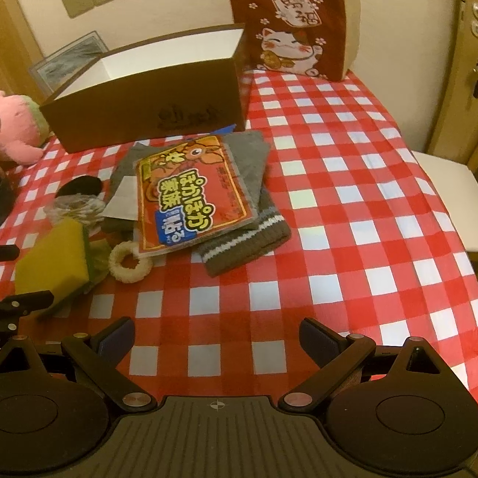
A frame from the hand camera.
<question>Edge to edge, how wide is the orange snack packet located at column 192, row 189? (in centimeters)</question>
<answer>Something like 10.6 cm.</answer>
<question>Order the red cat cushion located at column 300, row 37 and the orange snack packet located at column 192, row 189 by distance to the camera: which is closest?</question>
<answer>The orange snack packet is the nearer one.</answer>
